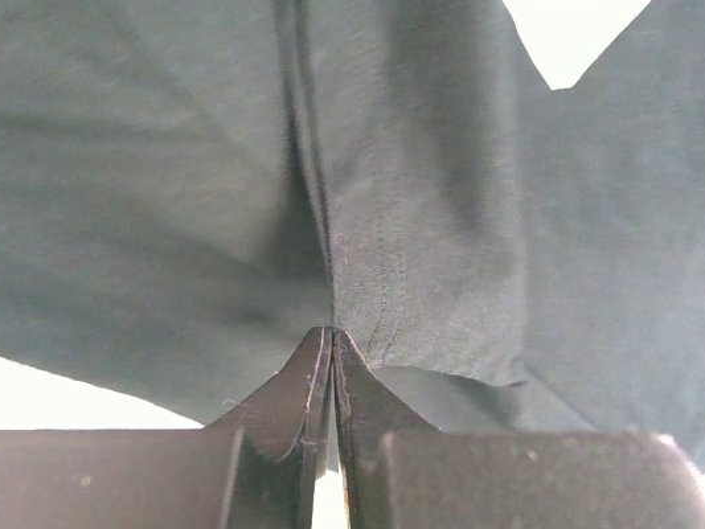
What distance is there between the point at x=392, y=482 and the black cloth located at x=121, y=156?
The vector from the point at x=392, y=482 to the black cloth located at x=121, y=156 has a length of 130 millimetres.
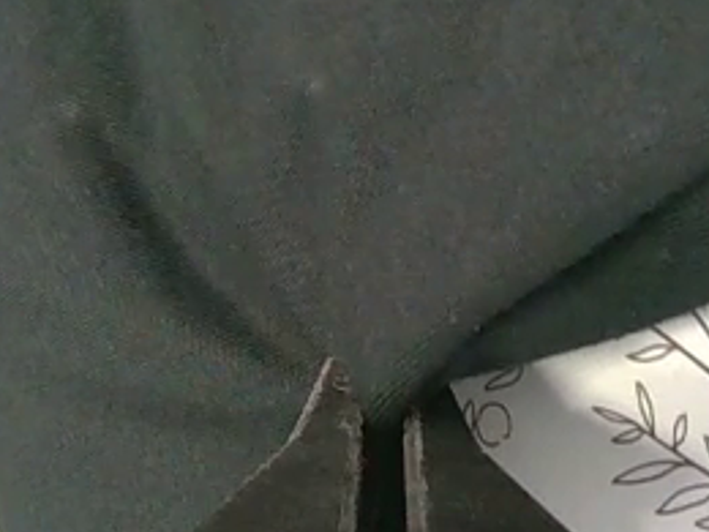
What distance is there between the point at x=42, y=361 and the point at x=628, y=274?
The vector from the point at x=42, y=361 to the point at x=628, y=274 has a length of 107 millimetres.
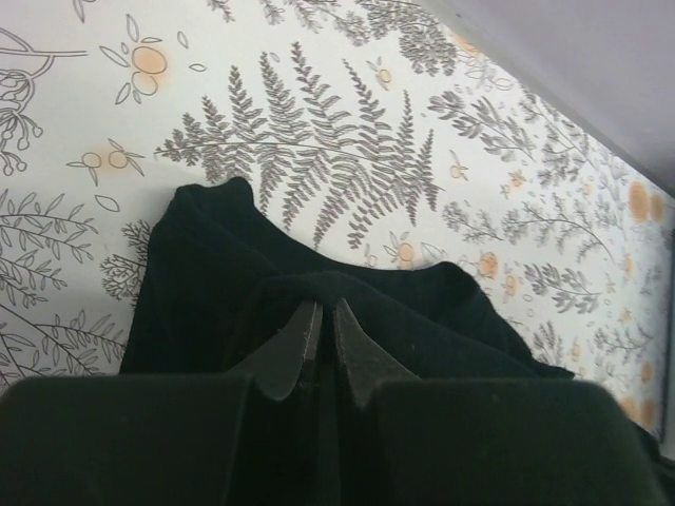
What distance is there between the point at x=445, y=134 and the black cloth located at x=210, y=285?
The vector from the point at x=445, y=134 to the black cloth located at x=210, y=285 has a length of 173 millimetres.
